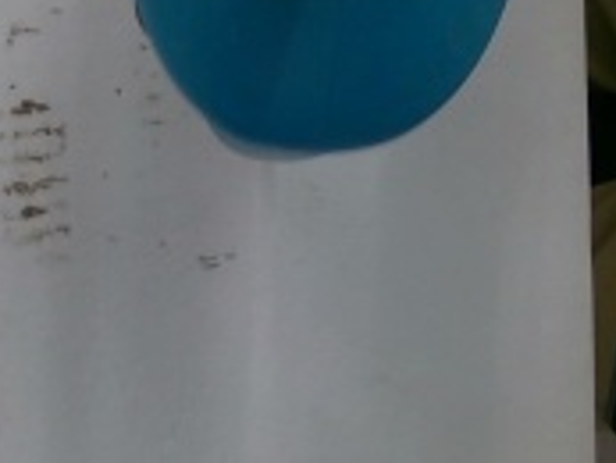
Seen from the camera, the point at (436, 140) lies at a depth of 340 mm.
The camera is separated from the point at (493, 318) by 340 mm.
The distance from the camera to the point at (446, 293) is 339 mm.
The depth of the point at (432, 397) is 338 mm.
